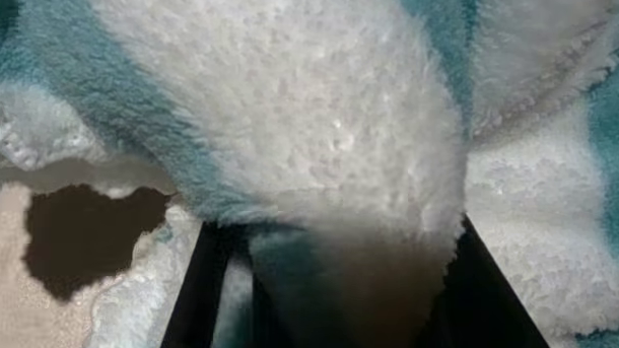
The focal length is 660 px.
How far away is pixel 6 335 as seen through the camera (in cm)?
18.3

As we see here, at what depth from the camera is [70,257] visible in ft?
0.624

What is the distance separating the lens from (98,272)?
0.624ft

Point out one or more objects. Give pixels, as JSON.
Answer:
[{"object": "cloth", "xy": [278, 25]}]

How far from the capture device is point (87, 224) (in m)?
0.193

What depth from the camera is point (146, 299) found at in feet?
0.416
